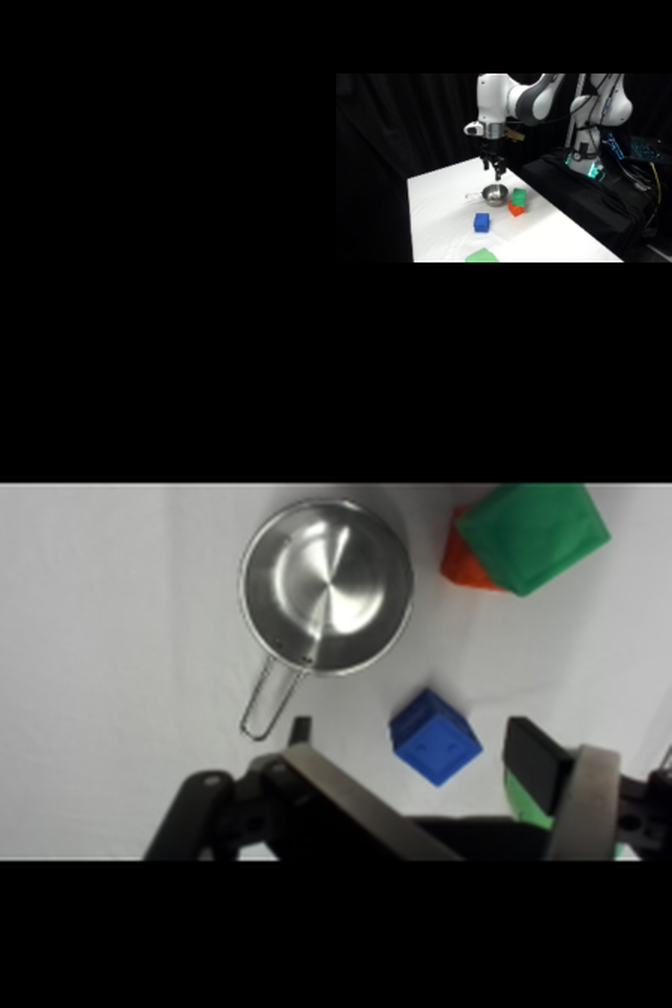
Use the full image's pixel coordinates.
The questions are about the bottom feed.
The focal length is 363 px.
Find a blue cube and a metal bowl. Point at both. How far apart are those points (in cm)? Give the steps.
Blue cube: pixel (436, 736), depth ≈ 31.3 cm
Metal bowl: pixel (328, 583), depth ≈ 31.4 cm
Offset in the image plane ≈ 16.2 cm
Depth offset = 31.4 - 31.3 = 0.1 cm
Distance = sqrt(offset in the image plane^2 + depth offset^2) = sqrt(16.2^2 + 0.1^2) = 16.2 cm
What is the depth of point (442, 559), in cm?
30.7
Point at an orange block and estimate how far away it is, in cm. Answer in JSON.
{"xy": [463, 565], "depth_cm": 26.9}
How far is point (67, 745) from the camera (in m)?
0.392
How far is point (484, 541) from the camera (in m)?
0.225
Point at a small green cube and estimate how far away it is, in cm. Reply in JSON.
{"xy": [532, 535], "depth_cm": 21.4}
